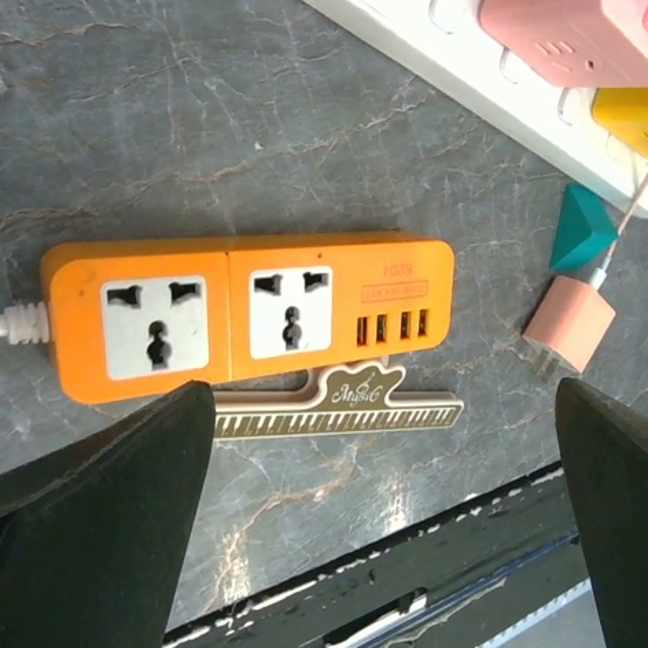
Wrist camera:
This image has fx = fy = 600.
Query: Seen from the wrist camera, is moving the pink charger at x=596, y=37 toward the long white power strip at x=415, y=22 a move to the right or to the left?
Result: Left.
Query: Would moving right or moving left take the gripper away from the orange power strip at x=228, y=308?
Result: Right.
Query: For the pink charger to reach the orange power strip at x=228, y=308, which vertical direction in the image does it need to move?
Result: Down.
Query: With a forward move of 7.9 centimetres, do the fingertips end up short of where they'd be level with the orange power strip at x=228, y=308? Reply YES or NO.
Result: NO.
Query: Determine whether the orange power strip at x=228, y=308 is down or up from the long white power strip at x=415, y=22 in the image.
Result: Down.
